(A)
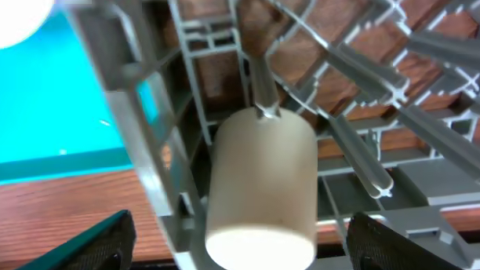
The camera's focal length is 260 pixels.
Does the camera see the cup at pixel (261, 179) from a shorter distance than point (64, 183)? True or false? True
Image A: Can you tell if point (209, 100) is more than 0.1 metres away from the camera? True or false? True
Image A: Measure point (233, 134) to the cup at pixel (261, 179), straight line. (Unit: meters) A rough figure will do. approx 0.03 metres
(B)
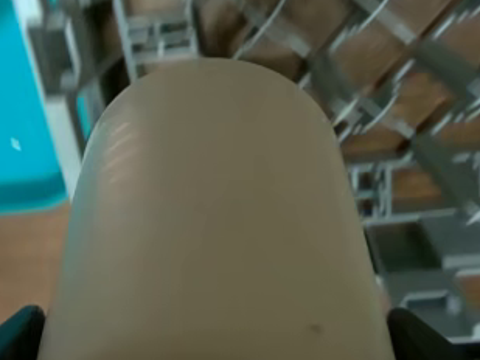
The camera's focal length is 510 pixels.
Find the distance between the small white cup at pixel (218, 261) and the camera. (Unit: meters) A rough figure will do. Estimated at 0.08 metres.
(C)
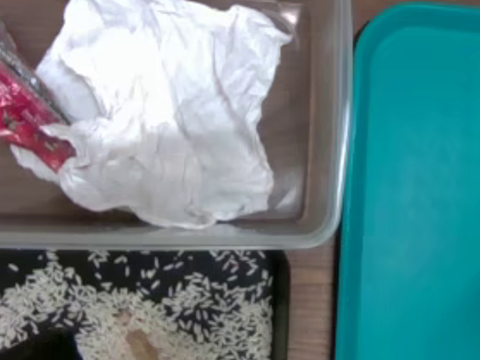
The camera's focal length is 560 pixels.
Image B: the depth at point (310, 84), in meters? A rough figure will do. Its depth is about 0.28 metres.
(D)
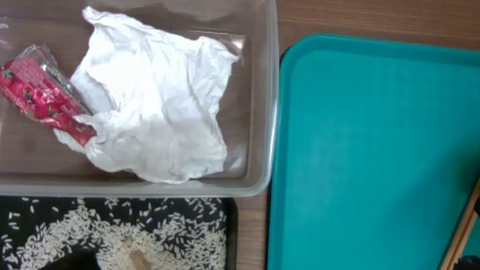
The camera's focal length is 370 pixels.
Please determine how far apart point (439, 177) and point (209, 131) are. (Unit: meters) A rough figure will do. They're about 0.27 metres apart.
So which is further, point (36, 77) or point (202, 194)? Point (36, 77) lies farther out.
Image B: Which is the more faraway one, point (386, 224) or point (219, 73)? Point (386, 224).
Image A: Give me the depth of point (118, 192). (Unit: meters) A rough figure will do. 0.25 metres.
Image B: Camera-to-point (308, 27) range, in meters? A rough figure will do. I'd say 0.26 metres.
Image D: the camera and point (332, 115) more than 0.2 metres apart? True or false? True
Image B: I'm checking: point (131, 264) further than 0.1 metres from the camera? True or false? False
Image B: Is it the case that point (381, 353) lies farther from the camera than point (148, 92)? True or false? False
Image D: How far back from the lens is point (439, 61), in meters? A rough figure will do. 0.42 metres, roughly.
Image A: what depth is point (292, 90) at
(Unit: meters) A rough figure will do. 0.18 metres, roughly.
